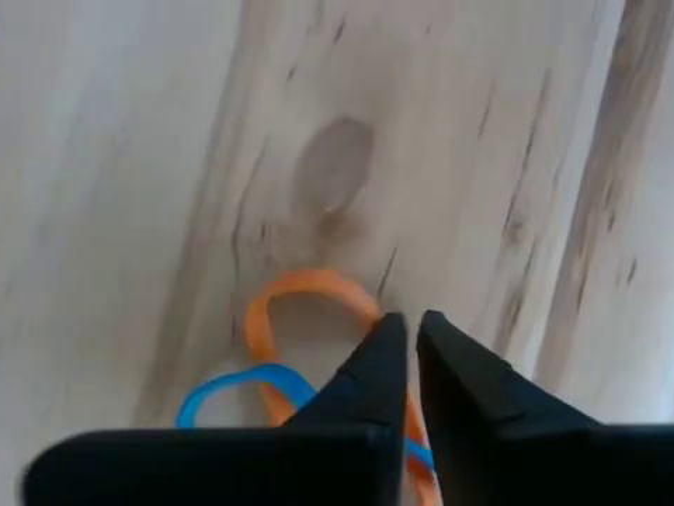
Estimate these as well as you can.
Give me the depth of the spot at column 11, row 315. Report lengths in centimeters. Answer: Its depth is about 10.6 cm.
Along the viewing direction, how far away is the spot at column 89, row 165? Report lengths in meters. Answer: About 0.108 m from the camera.
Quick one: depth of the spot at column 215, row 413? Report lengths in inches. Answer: That's 4.3 in.
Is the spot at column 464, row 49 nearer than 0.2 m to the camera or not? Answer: yes
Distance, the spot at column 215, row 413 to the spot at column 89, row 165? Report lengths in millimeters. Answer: That's roughly 64 mm.
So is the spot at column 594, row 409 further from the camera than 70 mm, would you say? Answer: yes
